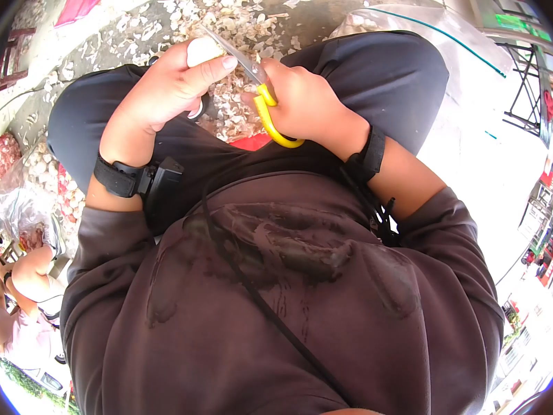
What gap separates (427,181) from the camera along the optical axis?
21.9cm

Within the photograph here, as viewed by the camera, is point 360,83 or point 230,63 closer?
point 230,63

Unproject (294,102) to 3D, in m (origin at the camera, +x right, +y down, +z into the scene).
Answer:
(0.020, -0.112, 0.208)

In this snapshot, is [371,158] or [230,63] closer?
[230,63]

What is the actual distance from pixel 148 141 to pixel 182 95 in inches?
2.65

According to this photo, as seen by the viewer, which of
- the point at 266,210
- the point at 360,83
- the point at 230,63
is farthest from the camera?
the point at 360,83

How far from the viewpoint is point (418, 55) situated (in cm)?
18.0

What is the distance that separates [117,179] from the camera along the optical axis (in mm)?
168

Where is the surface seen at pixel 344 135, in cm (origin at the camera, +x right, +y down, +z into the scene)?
(7.6, -8.0, 22.0)

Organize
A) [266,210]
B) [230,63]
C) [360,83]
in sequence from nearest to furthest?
[230,63], [266,210], [360,83]

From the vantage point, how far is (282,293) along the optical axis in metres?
0.159

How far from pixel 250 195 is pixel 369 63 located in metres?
0.240

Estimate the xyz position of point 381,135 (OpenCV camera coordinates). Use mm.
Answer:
(125, -86, 223)

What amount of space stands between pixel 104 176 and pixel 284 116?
203 mm

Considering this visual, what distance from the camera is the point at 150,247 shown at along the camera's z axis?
0.234m

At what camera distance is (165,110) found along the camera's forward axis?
163 millimetres

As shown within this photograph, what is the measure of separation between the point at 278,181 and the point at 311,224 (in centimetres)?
6.5

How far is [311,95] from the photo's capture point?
0.206m

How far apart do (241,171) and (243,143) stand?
1.070ft

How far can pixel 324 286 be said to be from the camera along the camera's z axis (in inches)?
6.45

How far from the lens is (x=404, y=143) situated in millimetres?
251

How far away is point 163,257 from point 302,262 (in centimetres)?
12.8
